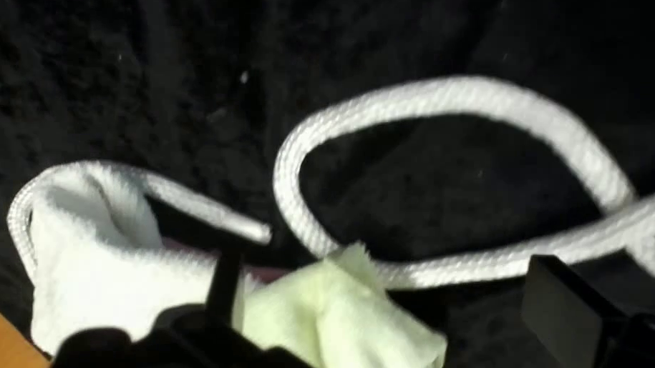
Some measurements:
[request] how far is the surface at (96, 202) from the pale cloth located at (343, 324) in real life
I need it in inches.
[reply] 5.7 in
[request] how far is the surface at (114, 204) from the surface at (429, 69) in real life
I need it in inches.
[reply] 6.9 in
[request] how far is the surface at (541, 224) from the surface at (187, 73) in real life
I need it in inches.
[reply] 7.5 in
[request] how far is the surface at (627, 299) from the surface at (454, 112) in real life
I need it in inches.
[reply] 4.9 in
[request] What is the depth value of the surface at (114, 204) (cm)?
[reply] Maybe 27.7 cm.
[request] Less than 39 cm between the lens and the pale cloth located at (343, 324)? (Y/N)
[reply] Y
